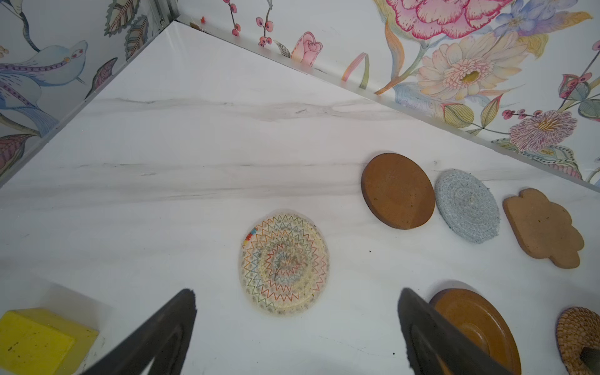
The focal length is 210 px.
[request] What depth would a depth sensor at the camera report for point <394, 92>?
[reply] 0.401 m
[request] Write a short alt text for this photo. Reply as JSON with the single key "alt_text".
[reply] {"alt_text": "Overhead view between two dark gripper fingers of several mostly round, flat items and a yellow block, with floral patterns along the top."}
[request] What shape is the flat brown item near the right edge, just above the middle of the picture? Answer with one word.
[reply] Flower
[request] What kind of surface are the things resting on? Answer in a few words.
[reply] A white, marble-look surface
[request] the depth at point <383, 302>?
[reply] 0.244 m
